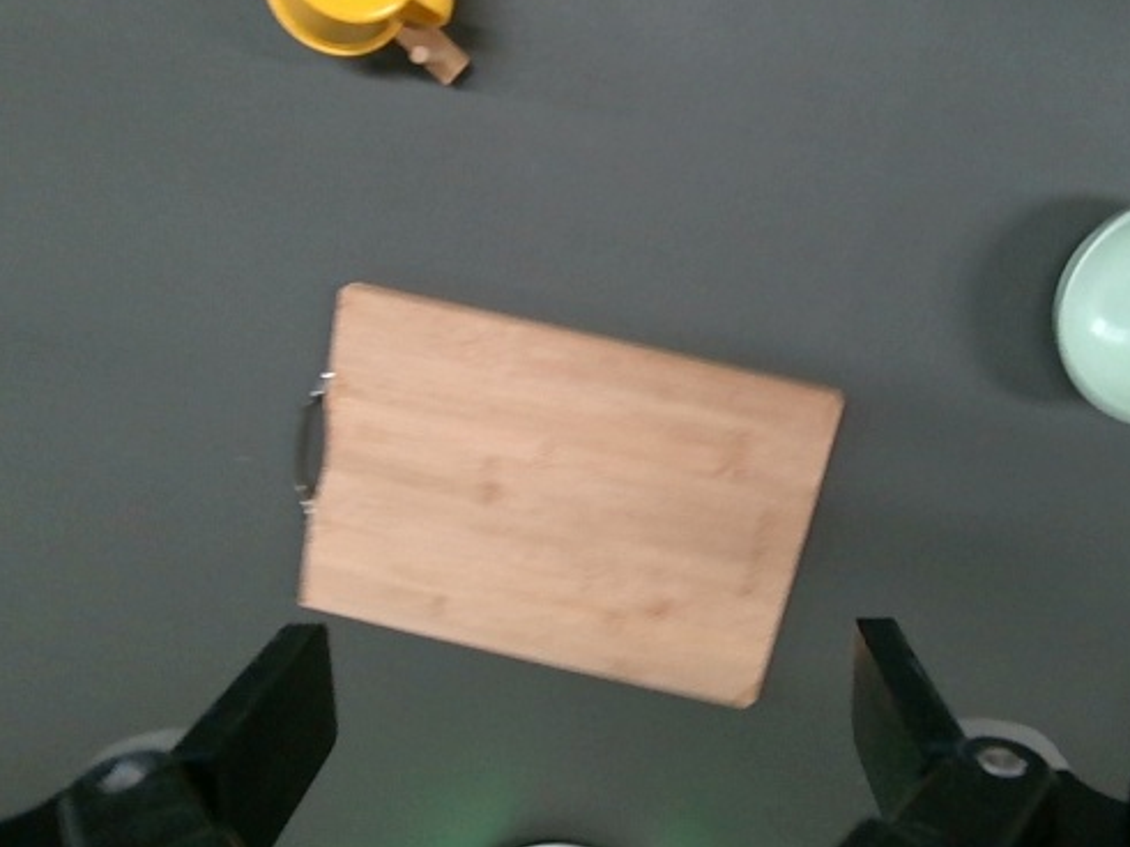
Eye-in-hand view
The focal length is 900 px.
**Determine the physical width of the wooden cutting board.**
About 0.330 meters.

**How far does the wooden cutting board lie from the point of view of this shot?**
About 0.605 meters.

